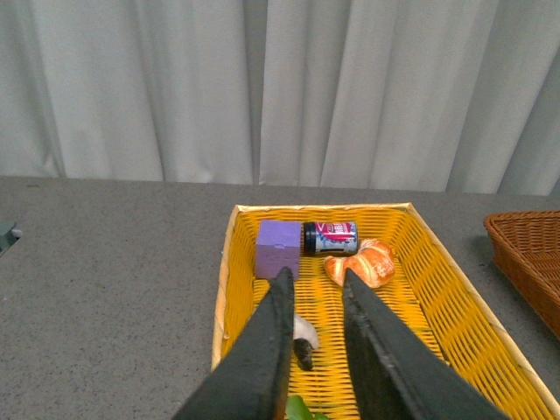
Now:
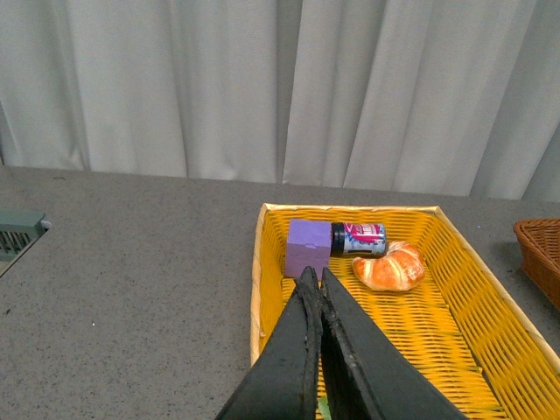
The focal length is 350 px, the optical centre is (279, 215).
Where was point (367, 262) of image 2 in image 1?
[337, 261]
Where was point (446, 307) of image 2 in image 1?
[417, 303]
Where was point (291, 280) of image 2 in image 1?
[265, 281]
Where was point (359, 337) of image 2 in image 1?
on the gripper
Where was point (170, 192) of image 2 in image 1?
[145, 197]
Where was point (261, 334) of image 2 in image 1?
[224, 337]
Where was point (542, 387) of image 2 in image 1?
[502, 378]
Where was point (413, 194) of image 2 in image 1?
[390, 191]
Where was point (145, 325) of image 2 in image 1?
[114, 332]
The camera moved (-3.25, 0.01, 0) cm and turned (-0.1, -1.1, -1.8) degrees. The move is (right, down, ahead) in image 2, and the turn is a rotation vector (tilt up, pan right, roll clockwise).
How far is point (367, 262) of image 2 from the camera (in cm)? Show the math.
Match in image 1: (337, 261)
Lens distortion: small
Corrected for the turn = (337, 261) rotated by (0.1, 1.1, 1.8) degrees = (342, 262)
Parallax in x = 342 - 367 = -25 px
Pixels from centre = 342 - 279 = 63 px
Depth = (focal length * move right - pixels from centre * move ahead) / parallax = (350 * (-3.25) - 63 * 0) / (-25) = (-1137.5 - 0) / (-25) = -1137.5 / (-25) = 45.5 cm
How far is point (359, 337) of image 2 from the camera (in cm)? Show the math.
Match in image 1: it moves with the camera, so can't triangulate
Estimated depth ≈ 7.1 cm
